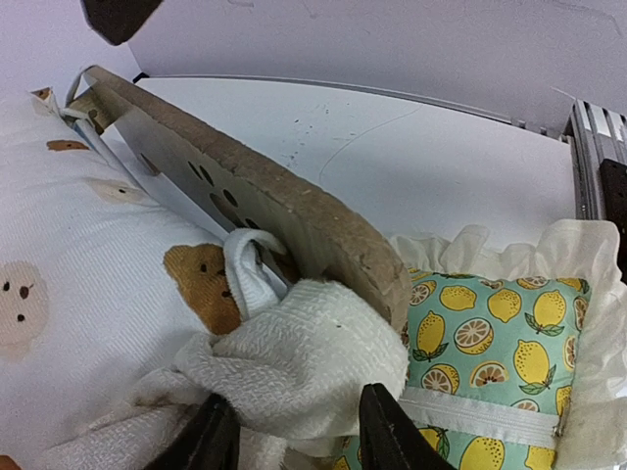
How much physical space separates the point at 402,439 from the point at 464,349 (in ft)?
0.340

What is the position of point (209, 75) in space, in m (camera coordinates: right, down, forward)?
(-0.166, -0.268, 0.524)

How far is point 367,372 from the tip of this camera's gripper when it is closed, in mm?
22

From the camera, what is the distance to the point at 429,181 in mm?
290

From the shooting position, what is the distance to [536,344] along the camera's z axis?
0.429 feet

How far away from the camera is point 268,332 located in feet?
0.324

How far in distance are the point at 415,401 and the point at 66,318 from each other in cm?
15.7

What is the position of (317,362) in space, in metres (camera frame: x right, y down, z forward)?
(0.004, 0.038, 0.090)

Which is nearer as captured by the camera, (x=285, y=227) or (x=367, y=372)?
(x=367, y=372)

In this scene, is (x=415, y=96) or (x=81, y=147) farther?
(x=415, y=96)

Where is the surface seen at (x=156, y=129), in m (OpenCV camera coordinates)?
(-0.084, -0.057, 0.171)

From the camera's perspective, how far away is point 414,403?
0.472 feet

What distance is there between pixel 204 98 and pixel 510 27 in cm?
40.8

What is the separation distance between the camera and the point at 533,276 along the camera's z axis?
0.171m

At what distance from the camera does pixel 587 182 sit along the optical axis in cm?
24.9

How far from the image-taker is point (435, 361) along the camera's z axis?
0.506ft

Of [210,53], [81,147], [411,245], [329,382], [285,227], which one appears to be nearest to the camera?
[329,382]

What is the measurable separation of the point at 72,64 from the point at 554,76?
2.372 ft

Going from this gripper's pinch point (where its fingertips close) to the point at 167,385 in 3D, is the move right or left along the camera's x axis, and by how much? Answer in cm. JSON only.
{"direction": "left", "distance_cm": 4.5}

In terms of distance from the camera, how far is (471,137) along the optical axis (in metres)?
0.312

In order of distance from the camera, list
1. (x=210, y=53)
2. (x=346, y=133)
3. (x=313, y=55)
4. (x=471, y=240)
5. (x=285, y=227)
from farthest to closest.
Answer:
1. (x=210, y=53)
2. (x=313, y=55)
3. (x=346, y=133)
4. (x=471, y=240)
5. (x=285, y=227)

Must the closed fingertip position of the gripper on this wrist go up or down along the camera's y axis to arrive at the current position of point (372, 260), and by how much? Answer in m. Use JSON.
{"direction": "up", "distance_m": 0.044}

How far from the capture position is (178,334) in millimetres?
108

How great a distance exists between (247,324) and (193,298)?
2.6cm

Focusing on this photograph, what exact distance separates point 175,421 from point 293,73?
46.4 cm

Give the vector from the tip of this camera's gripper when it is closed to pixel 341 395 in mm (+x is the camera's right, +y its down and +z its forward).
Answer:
(11, -4, -4)

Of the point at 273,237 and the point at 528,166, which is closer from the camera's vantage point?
the point at 273,237
